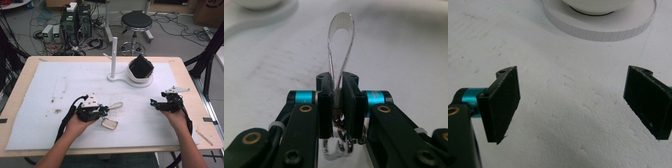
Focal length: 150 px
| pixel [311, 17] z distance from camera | 29 centimetres |
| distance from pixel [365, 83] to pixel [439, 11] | 27 centimetres |
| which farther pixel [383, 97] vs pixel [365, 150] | Pixel [365, 150] |
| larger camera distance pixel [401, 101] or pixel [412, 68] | Pixel [412, 68] |
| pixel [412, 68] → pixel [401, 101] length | 6 centimetres |
